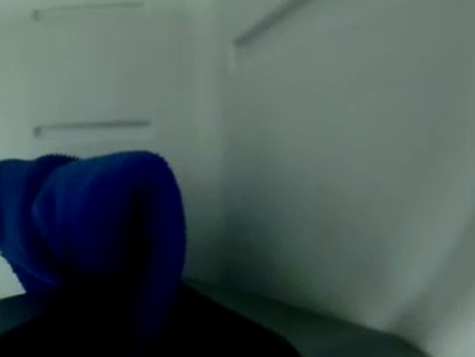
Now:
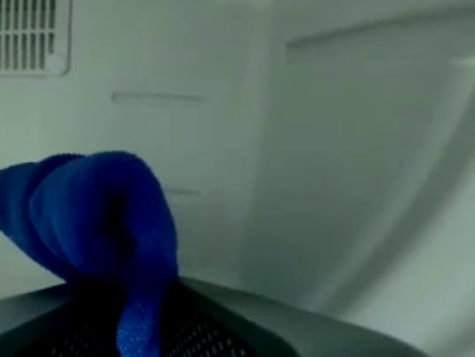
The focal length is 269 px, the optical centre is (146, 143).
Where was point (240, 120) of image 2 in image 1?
[192, 144]
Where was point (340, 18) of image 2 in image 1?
out of view
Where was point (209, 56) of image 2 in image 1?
[145, 71]
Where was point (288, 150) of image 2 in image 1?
[254, 174]
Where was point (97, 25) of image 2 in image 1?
[13, 50]
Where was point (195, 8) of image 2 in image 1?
[124, 17]
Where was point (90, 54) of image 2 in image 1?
[6, 83]
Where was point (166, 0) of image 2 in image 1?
[90, 13]
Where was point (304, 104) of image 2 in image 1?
[265, 109]
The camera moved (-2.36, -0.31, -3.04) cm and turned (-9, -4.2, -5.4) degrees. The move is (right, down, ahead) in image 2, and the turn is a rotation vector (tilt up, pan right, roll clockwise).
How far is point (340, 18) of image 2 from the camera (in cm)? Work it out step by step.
Same point in image 1: out of view, so can't triangulate
Estimated depth: about 8.6 cm
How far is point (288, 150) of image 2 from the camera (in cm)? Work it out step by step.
Same point in image 1: (254, 174)
Lens distortion: too large to triangulate
Estimated depth: about 13.1 cm
